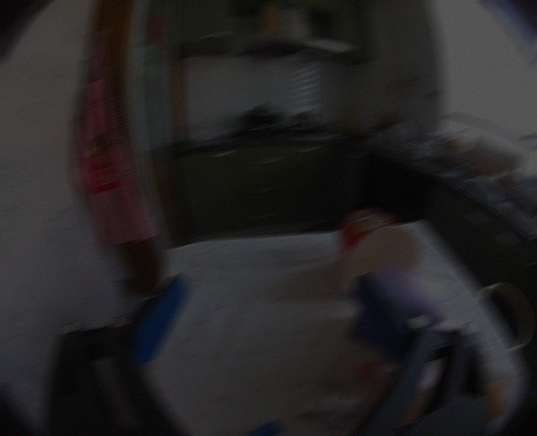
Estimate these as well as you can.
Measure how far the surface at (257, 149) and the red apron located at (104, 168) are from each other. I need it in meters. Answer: about 1.00 metres
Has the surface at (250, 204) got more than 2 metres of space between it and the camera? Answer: no
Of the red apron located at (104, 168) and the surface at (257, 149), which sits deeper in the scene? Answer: the surface at (257, 149)
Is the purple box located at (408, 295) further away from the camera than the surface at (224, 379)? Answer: no
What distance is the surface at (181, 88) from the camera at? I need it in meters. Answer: about 1.44 metres
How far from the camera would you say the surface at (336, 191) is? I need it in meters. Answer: about 1.68 metres
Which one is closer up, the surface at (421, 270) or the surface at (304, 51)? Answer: the surface at (421, 270)
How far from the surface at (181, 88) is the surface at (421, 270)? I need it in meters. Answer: about 2.01 metres
